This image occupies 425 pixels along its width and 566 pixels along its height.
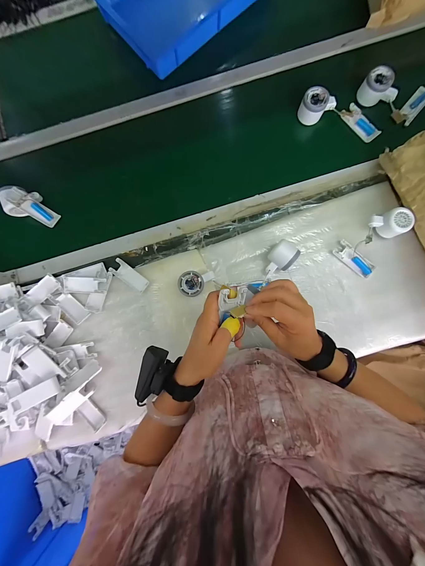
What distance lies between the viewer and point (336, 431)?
231 millimetres

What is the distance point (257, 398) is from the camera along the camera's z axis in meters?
0.28

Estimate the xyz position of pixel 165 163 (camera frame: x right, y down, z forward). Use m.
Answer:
(-0.167, -0.428, 0.779)

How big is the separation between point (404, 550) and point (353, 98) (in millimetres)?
802

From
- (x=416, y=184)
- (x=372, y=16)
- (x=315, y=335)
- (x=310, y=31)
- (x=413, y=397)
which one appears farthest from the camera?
(x=413, y=397)

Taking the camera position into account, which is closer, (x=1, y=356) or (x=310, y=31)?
(x=1, y=356)

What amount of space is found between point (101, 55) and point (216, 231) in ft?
1.98

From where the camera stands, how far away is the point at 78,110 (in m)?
0.64

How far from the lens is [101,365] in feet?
1.72

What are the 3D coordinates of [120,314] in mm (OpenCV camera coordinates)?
(-225, 77, 531)

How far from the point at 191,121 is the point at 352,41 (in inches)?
18.55

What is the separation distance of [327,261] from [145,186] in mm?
653

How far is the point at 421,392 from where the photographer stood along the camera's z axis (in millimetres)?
1196

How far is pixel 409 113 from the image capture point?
0.53m

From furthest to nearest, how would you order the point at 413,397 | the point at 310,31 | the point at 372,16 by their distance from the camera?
the point at 413,397 → the point at 310,31 → the point at 372,16

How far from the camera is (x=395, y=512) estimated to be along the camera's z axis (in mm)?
172

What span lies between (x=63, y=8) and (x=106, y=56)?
0.18 metres

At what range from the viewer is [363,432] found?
8.64 inches

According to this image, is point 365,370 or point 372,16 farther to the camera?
point 372,16

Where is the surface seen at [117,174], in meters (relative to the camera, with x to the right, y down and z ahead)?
(-0.315, -0.360, 0.721)

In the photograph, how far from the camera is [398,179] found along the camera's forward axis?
481 millimetres

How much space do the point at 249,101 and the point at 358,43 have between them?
0.29m

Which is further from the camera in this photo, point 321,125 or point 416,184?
point 321,125
